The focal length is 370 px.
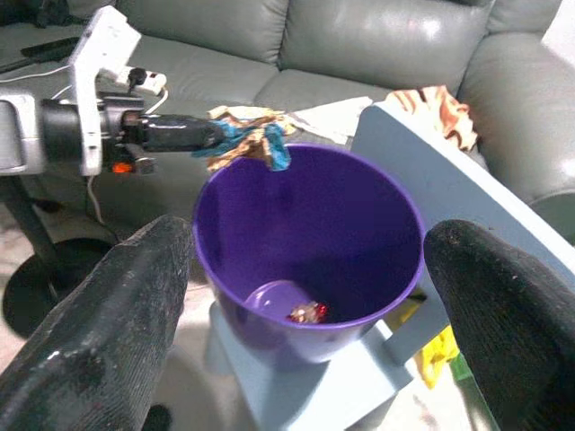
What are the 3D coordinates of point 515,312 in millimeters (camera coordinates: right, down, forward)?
(41, 18, 65)

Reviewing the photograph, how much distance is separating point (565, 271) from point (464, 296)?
0.38 meters

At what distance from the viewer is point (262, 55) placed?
105.0 centimetres

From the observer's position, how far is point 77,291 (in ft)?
0.22

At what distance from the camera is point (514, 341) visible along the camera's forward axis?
0.216ft

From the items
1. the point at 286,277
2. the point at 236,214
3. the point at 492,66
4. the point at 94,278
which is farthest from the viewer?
the point at 492,66

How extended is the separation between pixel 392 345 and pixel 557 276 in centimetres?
62.8

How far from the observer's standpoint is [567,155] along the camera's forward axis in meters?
0.66

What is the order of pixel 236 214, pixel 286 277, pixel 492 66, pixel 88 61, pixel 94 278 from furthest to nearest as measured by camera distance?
pixel 492 66
pixel 286 277
pixel 236 214
pixel 88 61
pixel 94 278

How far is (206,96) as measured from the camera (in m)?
0.89

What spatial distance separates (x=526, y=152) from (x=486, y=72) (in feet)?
1.05

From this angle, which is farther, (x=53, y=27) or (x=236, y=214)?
(x=53, y=27)

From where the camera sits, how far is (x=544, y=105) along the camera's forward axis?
0.77 metres

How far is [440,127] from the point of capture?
2.830 feet

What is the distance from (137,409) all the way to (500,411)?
7.1 cm

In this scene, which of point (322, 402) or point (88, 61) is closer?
point (88, 61)

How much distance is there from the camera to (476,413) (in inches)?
34.05

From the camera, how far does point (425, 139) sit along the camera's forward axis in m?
0.48

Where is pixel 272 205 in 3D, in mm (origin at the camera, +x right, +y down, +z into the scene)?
(-20, -8, 586)

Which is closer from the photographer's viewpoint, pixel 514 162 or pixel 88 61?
pixel 88 61

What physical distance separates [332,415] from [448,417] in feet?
1.47

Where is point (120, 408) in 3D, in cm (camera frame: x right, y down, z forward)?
(-2.8, 3.4, 6.2)

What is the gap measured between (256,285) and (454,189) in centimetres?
39.6
